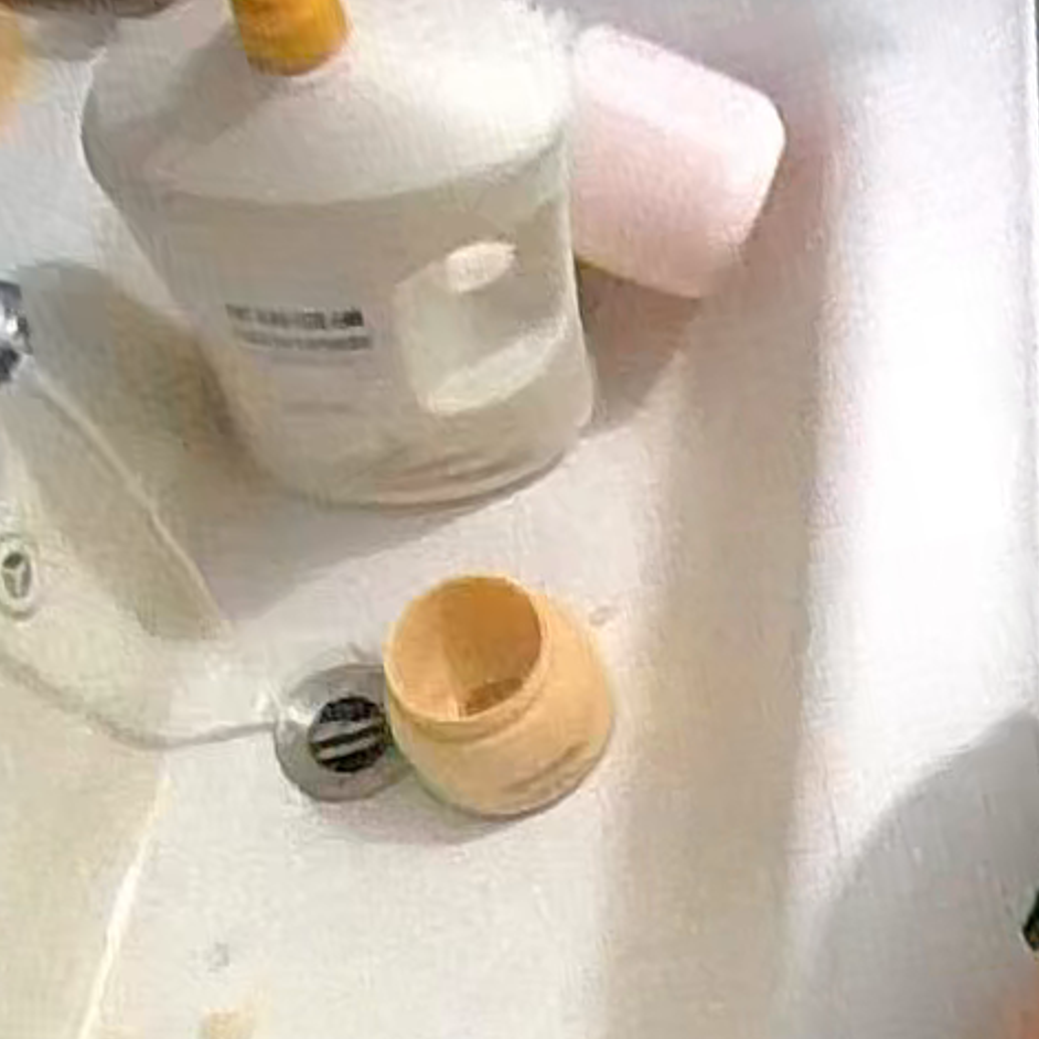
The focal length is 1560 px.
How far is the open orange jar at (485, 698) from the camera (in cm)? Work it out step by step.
Endpoints: (498, 575), (498, 821)
Real span: about 9.1 cm
Span in the image = 821 - 575 = 246 px
Distance from the camera = focal length * real span / span in the image = 1560 * 9.1 / 246 = 57.7 cm
